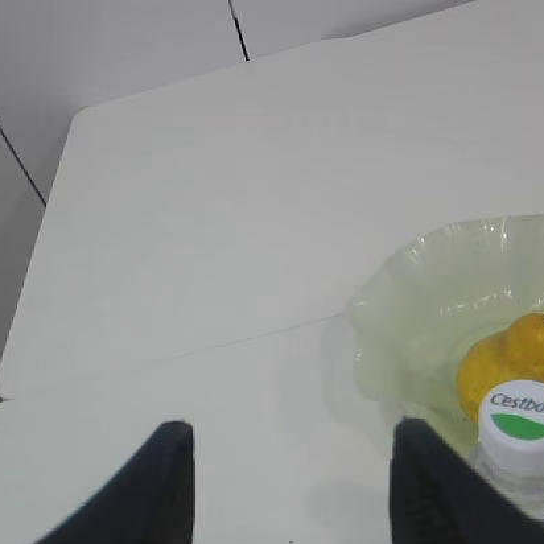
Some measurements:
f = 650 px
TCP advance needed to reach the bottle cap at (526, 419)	3.8 in.
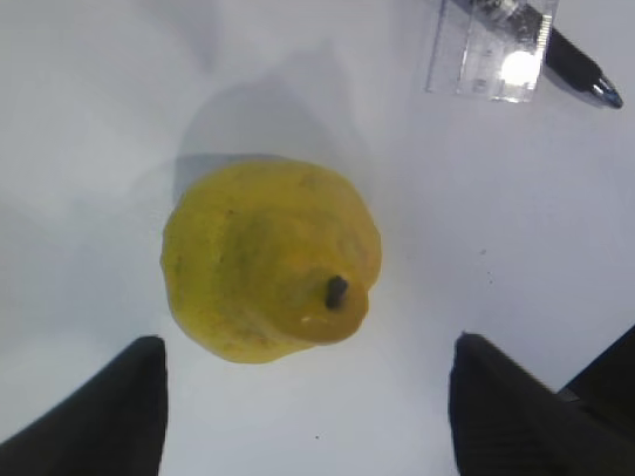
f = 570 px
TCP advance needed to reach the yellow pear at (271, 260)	1.4 in.
